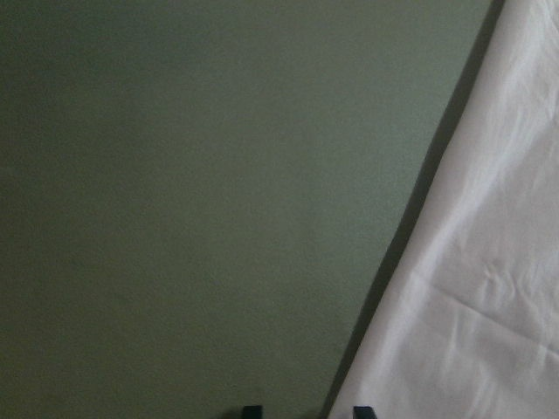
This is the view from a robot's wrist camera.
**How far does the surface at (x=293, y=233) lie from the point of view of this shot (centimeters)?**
17.1

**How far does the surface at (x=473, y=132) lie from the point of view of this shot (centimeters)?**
20.0

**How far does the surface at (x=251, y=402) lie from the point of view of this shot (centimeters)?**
15.5

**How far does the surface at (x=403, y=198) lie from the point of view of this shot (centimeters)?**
18.6

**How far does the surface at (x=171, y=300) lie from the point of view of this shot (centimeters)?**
15.5

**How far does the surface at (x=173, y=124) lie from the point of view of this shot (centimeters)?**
16.7

